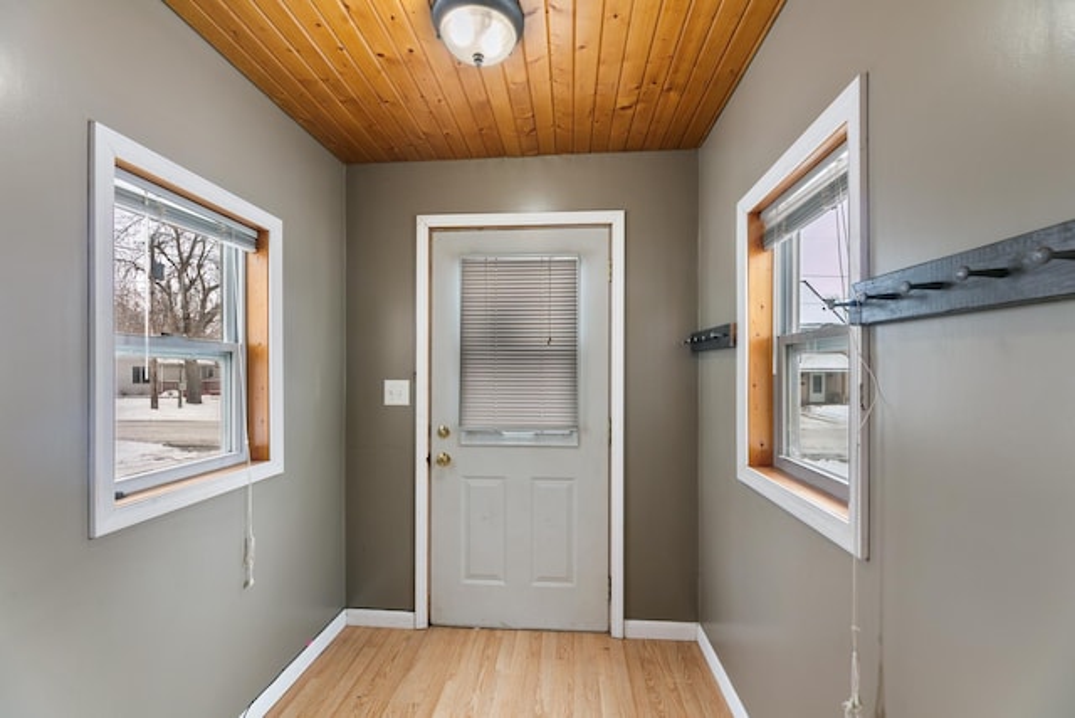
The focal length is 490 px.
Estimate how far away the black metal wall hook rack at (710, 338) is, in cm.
213.9
